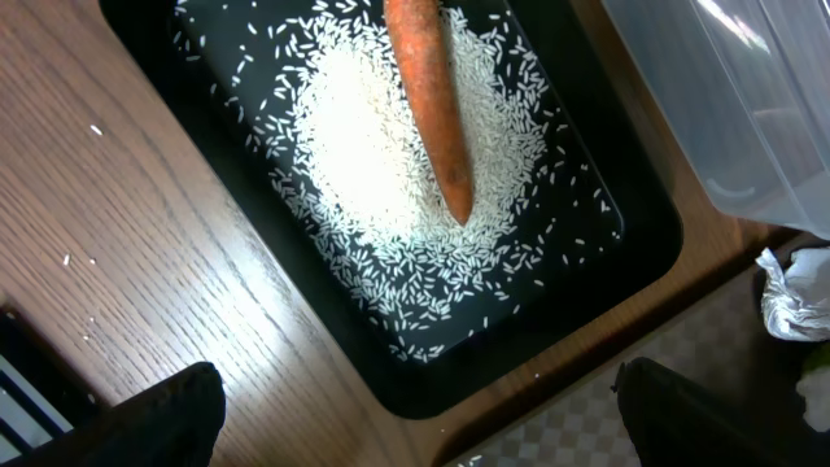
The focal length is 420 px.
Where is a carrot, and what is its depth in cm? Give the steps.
Pixel: (428, 60)
Endpoints: (414, 114), (457, 106)
Size in the image = √((457 - 414)² + (114 - 106)²) = 44 px
Real size ≈ 2.3 cm
Distance from the camera = focal length · real size / size in the image = 420 · 2.3 / 44 = 22.0 cm
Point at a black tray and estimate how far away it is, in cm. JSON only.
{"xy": [416, 389], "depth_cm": 25.0}
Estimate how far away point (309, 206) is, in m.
0.242
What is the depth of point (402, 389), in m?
0.248
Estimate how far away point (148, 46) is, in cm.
21.1
